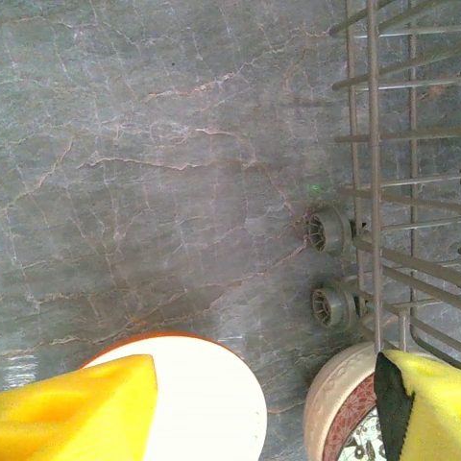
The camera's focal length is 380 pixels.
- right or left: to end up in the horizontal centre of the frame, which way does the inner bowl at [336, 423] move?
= left
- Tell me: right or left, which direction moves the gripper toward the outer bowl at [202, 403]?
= left
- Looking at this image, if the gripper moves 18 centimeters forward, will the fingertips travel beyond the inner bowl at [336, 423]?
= yes
